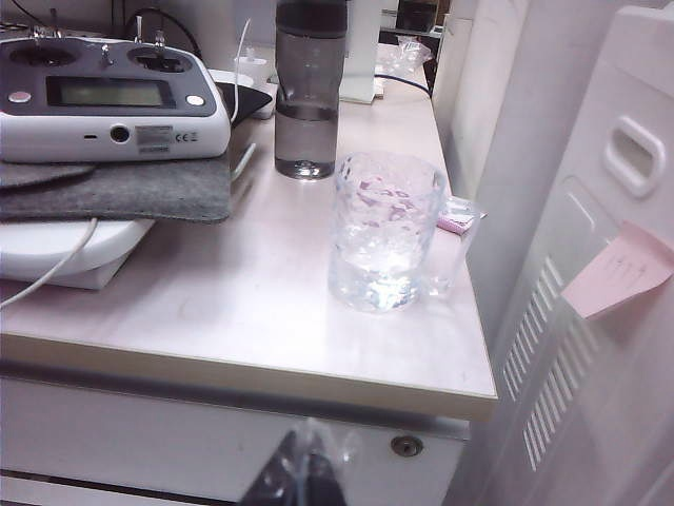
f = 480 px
<question>Can u tell how long the mug is</question>
<answer>11.8 cm</answer>
<question>Ignore everything else; how wide is the mug?</question>
<answer>6.9 cm</answer>
<question>Which one's nearer, the grey remote controller or the dark grey bottle?</question>
<answer>the grey remote controller</answer>
<question>What depth does the camera see the mug at?</question>
<answer>31.6 cm</answer>
